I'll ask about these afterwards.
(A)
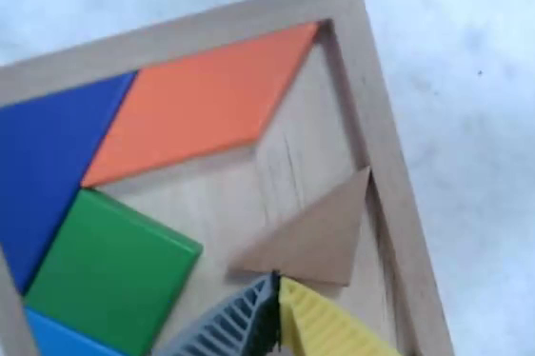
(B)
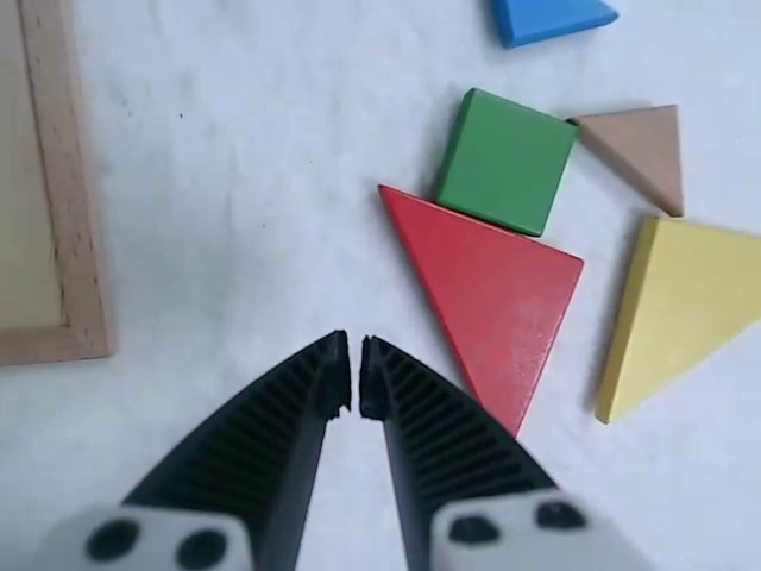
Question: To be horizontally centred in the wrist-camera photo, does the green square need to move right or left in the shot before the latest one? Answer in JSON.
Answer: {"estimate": "right"}

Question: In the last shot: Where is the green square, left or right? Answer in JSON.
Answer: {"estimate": "right"}

